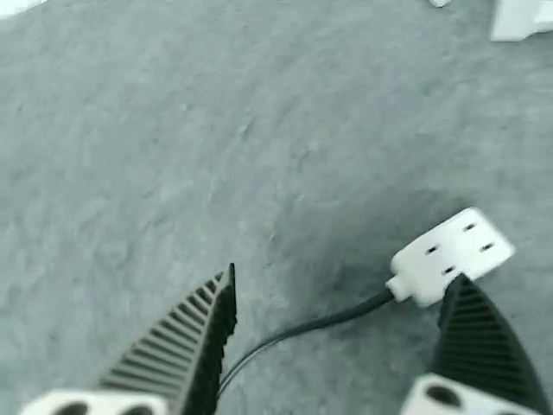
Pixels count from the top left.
Q1. Range to the spot at pixel (413,41)?
A1. 26.9 cm

Q2. How far into the scene is the spot at pixel (221,124), counting from the camera?
A2. 27.0 cm

Q3. Tell me whether the spot at pixel (20,330) is closer to the camera than the spot at pixel (255,67).
A3. yes

Q4. Need depth of the spot at pixel (192,77) from the camera.
A4. 29.3 cm

Q5. How far away from the viewer does the spot at pixel (212,186) sit?
A5. 25.0 cm

Q6. Compute the depth of the spot at pixel (345,121) in camera coordinates.
A6. 25.2 cm

Q7. What's the distance between the spot at pixel (345,121) and the spot at pixel (221,124)?
A7. 8.4 cm

